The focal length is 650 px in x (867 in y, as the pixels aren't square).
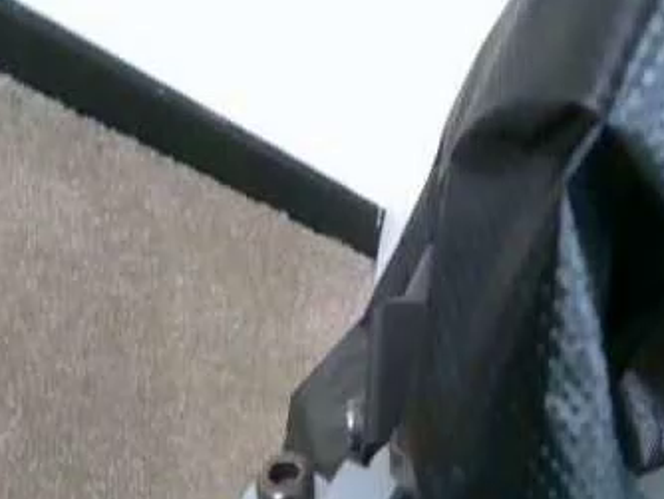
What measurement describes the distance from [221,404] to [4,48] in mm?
245

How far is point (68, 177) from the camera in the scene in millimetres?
502

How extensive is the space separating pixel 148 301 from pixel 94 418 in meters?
0.083

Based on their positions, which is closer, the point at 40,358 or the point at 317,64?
the point at 40,358

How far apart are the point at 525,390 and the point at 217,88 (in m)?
0.491

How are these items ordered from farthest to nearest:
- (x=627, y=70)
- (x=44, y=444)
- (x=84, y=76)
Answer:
(x=84, y=76), (x=44, y=444), (x=627, y=70)

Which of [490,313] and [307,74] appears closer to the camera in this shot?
[490,313]

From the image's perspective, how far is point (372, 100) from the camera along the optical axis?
551mm

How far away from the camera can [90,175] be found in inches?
20.20

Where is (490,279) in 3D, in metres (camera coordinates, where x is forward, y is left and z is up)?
(0.067, -0.017, -0.002)

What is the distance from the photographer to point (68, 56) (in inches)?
19.50

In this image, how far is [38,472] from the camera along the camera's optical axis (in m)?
0.411

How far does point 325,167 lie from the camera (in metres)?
0.604

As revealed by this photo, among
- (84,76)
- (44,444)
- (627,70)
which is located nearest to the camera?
(627,70)

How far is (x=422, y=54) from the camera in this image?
52.1 centimetres

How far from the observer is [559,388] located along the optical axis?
6.3 centimetres

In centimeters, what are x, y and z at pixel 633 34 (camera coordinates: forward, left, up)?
(6.2, -3.0, 1.6)

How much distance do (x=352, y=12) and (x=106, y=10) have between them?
0.174m

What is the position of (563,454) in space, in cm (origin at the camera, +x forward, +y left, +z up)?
(6.3, -2.4, -1.6)

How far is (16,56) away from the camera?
19.27 inches

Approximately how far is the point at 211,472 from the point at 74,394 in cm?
10.5

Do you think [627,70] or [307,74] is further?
[307,74]

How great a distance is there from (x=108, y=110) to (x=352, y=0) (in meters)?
0.203
